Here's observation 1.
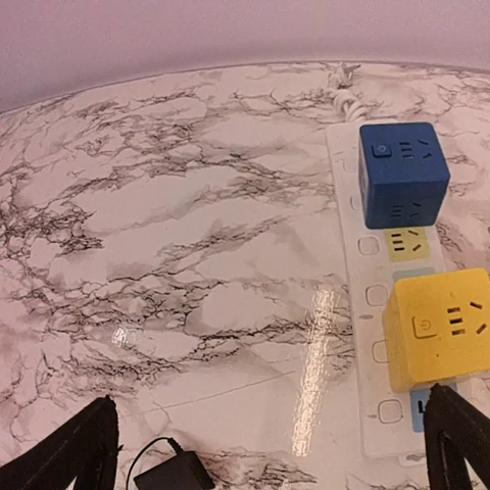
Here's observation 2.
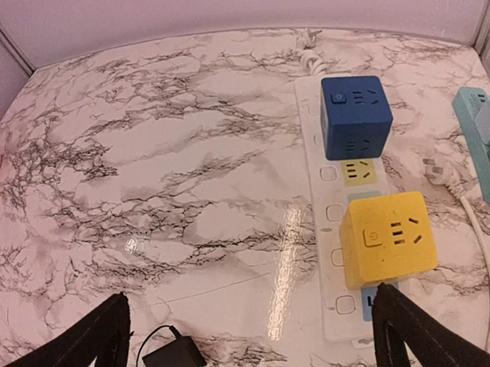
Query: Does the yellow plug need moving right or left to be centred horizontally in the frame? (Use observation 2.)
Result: left
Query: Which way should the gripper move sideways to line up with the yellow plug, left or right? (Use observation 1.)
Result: right
